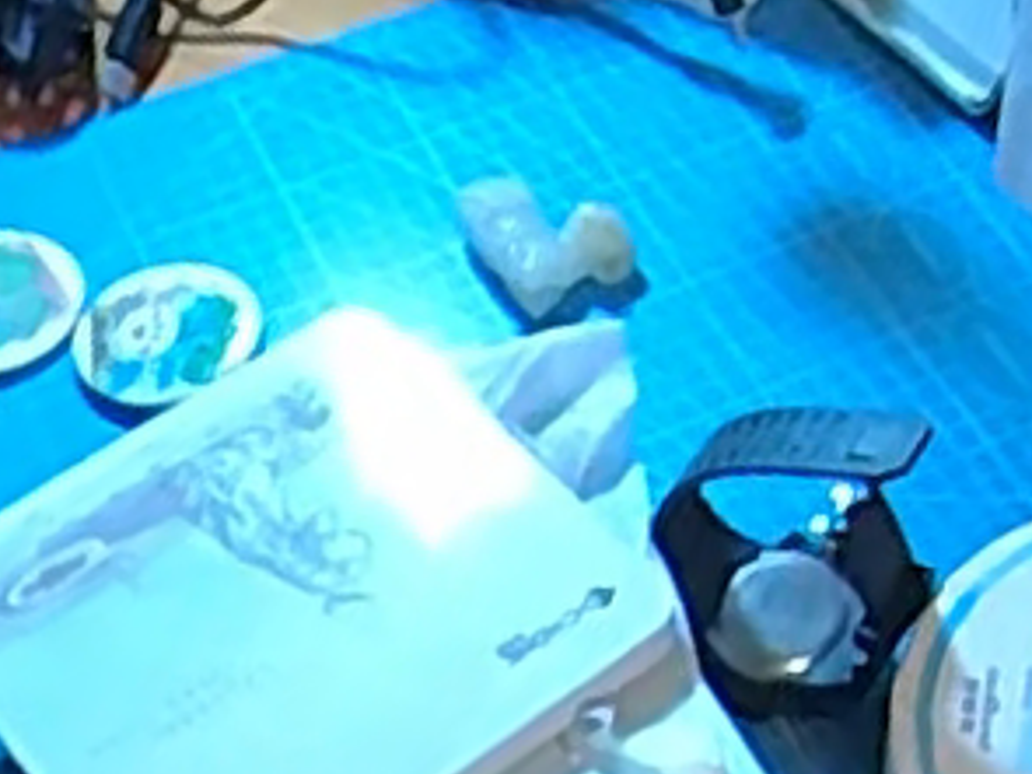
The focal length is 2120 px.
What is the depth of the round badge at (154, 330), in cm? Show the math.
Endpoints: (81, 385), (249, 286)
True size: about 6.1 cm
Apparent size = sqrt((249 - 81)^2 + (385 - 286)^2) = 195 px
Depth = focal length * true size / apparent size = 2120 * 6.1 / 195 = 66.3 cm
